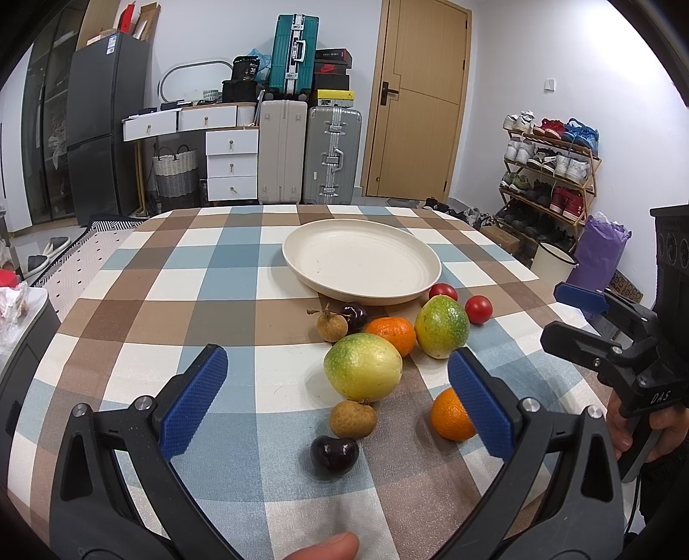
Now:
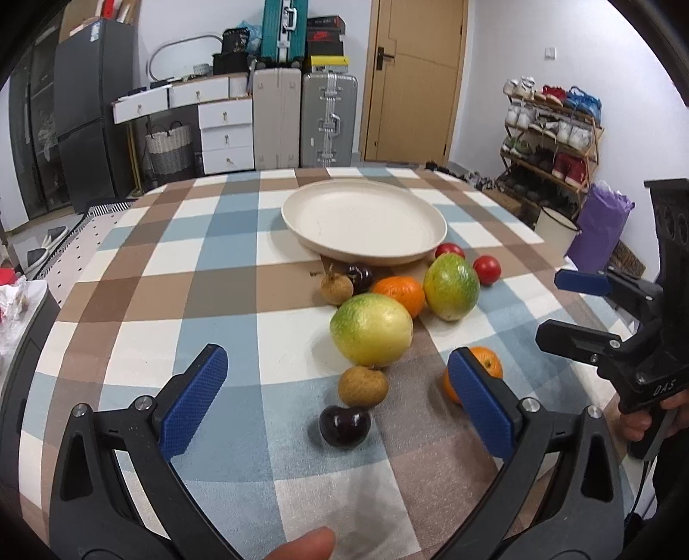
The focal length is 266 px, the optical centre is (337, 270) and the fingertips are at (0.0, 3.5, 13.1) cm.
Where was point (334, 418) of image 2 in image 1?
[324, 447]
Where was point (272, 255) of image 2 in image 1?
[271, 291]
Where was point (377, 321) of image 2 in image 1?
[368, 360]
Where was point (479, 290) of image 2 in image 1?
[468, 330]
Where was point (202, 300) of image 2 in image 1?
[202, 328]
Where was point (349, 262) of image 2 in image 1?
[345, 301]
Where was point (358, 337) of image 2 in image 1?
[350, 373]
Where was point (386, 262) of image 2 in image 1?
[381, 302]
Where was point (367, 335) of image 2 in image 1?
[358, 372]
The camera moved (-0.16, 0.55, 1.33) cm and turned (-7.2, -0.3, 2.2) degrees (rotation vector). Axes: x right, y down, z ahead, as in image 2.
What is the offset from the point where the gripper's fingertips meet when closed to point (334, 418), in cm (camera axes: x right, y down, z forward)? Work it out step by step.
Same point in image 1: (324, 447)
Lens distortion: too large to triangulate
Estimated depth ≈ 14.1 cm
Right of the camera ≈ -0.2 cm
Down from the camera ≈ 8.8 cm
From the fingertips = (right, down, depth) - fingertips = (-0.2, 8.8, 14.1) - (0.0, 3.5, 13.1) = (-0.2, 5.3, 1.0) cm
Is that point where the fingertips would close? no
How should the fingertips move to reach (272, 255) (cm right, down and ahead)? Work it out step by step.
Same point in image 1: (271, 291)
Lens distortion: small
Corrected for the turn = (271, 291) rotated by (7.2, 0.3, -2.2) degrees = (273, 260)
Disparity in y = 260 - 255 = 5 px, too small to triangulate
Estimated depth ≈ 30.6 cm
Right of the camera = (x - centre x) × depth / focal length = (272 - 337) × 30.6 / 266 = -7.5 cm
Down from the camera = (y - centre y) × depth / focal length = (255 - 270) × 30.6 / 266 = -1.7 cm
From the fingertips = (right, down, depth) - fingertips = (-7.5, -1.7, 30.6) - (0.0, 3.5, 13.1) = (-7.5, -5.2, 17.5) cm
Is that point where the fingertips would close? no
